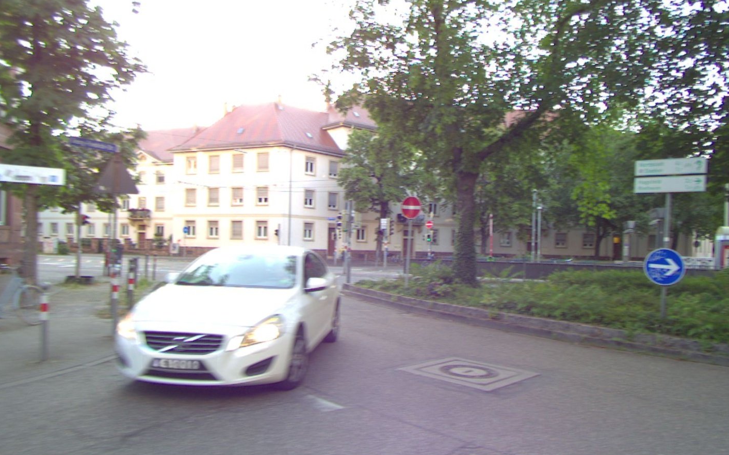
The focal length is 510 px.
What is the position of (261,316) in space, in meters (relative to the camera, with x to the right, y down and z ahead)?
(-1.02, 0.84, 4.92)

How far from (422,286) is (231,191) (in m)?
37.5

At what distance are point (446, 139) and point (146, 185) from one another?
52738 mm

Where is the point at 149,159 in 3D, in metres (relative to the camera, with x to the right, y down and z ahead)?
(-24.96, -7.54, 58.05)

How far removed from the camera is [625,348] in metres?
8.21

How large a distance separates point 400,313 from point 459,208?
4.57 m

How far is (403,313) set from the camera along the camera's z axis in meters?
11.3

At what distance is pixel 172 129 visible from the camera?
204 feet

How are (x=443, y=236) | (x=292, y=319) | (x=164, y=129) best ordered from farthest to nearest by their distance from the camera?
1. (x=164, y=129)
2. (x=443, y=236)
3. (x=292, y=319)

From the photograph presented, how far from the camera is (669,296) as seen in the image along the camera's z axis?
10.2 meters

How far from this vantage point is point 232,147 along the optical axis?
1868 inches

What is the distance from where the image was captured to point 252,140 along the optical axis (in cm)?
4605

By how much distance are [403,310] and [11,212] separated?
1602cm

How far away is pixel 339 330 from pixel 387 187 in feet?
122

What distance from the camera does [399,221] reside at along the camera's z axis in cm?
5479

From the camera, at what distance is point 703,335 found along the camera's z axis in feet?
26.5

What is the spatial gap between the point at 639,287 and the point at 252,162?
39941 millimetres

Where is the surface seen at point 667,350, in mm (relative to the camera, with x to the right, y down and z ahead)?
(4781, 1873, 8225)

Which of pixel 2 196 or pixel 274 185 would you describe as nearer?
pixel 2 196

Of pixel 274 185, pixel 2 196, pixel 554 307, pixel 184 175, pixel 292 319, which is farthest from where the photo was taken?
pixel 184 175

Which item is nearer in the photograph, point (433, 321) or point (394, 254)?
point (433, 321)

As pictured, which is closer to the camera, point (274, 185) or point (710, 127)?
point (710, 127)

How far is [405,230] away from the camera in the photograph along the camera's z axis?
57162mm
